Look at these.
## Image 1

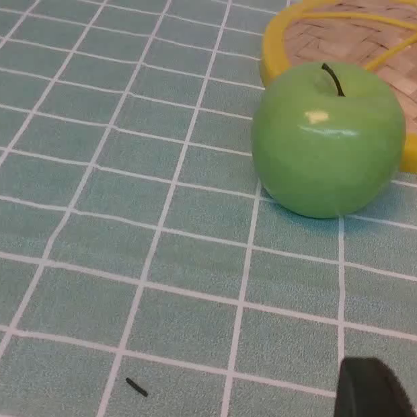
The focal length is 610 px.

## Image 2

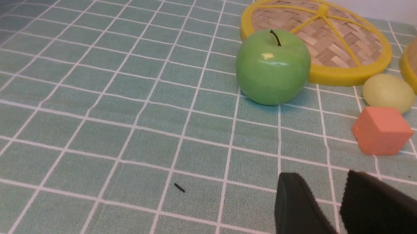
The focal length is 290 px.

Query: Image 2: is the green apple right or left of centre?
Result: right
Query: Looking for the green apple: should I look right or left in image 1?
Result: right
